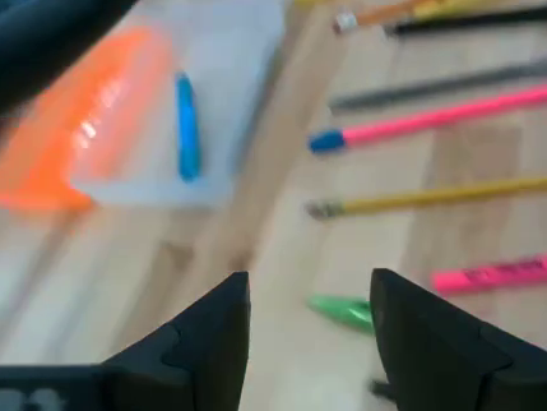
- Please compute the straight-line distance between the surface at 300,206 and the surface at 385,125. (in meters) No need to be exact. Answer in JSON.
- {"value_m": 0.08}
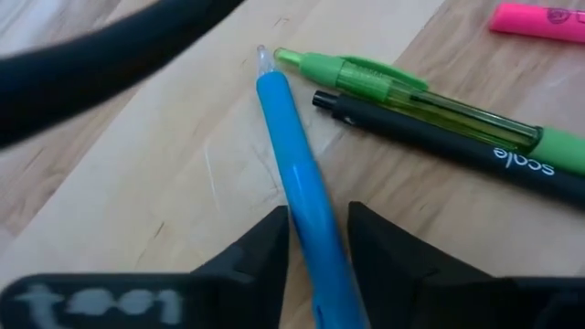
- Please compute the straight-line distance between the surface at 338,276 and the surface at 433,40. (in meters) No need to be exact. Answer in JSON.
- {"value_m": 0.08}
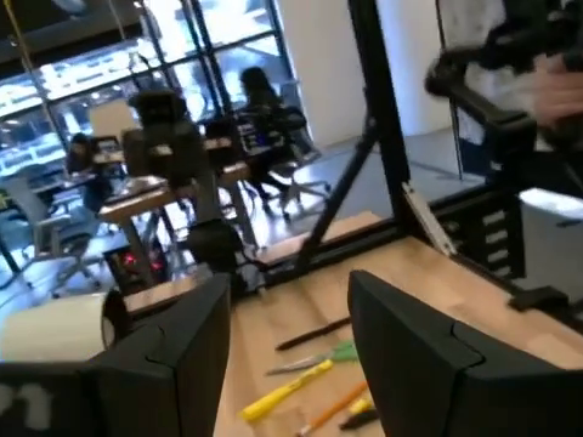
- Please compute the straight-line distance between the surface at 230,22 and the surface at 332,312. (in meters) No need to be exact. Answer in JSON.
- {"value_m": 4.37}
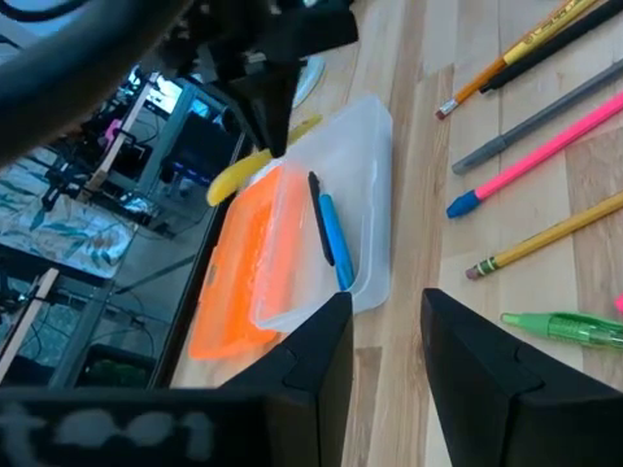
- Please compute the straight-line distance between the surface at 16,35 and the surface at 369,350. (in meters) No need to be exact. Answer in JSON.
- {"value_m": 4.69}
